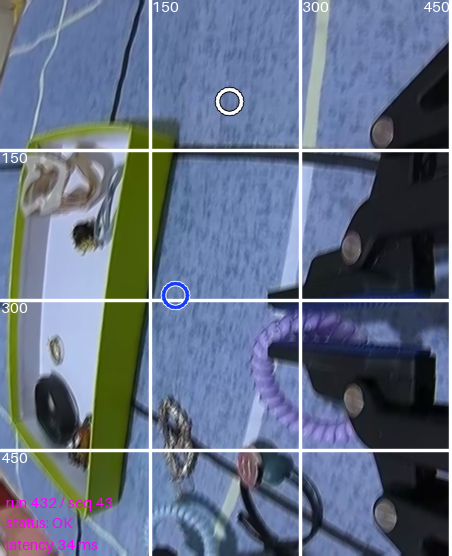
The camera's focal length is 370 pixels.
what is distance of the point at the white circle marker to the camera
18.4 centimeters
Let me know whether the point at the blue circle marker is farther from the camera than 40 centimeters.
Nope
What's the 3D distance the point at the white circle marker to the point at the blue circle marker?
11.1 centimeters
